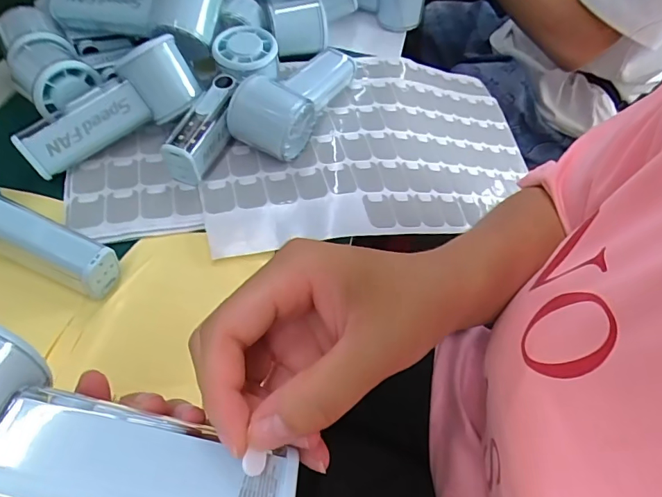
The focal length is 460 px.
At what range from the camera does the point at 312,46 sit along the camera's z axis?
51.0 centimetres

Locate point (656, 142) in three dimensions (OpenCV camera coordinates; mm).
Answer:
(162, -53, 228)

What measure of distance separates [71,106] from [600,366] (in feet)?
1.35

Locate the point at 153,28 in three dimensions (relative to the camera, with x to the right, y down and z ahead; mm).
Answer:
(-154, -191, 397)

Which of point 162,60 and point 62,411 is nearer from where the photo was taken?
point 62,411

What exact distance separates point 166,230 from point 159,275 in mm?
41

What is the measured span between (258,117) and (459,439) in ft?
1.00

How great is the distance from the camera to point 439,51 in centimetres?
88.2

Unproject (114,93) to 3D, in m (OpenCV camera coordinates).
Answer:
(-0.179, -0.128, 0.377)

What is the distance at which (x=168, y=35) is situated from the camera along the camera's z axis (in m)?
0.39

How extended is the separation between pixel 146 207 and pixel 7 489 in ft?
0.85

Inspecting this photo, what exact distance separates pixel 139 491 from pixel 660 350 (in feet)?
0.66

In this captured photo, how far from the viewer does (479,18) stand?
0.83 m

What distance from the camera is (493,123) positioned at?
0.53 m

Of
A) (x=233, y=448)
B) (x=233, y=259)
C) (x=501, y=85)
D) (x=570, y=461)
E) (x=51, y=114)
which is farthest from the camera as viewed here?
(x=501, y=85)

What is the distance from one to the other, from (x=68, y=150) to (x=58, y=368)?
7.06 inches

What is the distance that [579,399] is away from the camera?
0.656 ft

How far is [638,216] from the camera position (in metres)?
0.20

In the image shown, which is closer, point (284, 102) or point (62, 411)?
point (62, 411)

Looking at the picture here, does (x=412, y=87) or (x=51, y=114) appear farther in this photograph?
(x=412, y=87)

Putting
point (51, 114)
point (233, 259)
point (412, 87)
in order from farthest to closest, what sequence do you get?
point (412, 87)
point (51, 114)
point (233, 259)

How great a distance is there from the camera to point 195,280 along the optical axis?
342 millimetres

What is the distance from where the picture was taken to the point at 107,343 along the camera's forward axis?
31.0 cm
